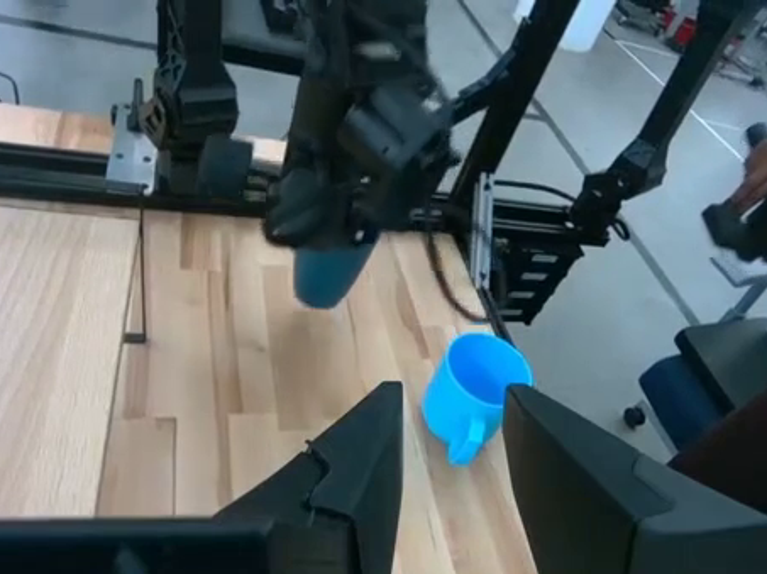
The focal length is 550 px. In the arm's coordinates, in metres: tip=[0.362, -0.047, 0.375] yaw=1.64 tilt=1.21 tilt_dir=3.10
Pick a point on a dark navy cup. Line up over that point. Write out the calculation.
Dark navy cup: at (331, 270)
Spot straight below the gripper: below the picture
Gap right in the picture ≈ -0.015 m
Gap up in the picture ≈ 0.323 m
Picture right, in the arm's axes = (cos(yaw), sin(yaw)) = (cos(1.64), sin(1.64)) = (-0.069, 0.998)
Picture up, in the arm's axes = (-sin(yaw), cos(yaw)) = (-0.998, -0.069)
Move = gap right * picture right + gap up * picture up = -0.015 * (-0.069, 0.998) + 0.323 * (-0.998, -0.069) = (-0.321, -0.037) m
New position = tip + move = (0.362, -0.047) + (-0.321, -0.037) = (0.041, -0.084) m
Length of the move = sqrt((-0.321)^2 + (-0.037)^2) = 0.323 m
Lined up before the move (within 0.02 m)? 0.323 >= 0.02, so no
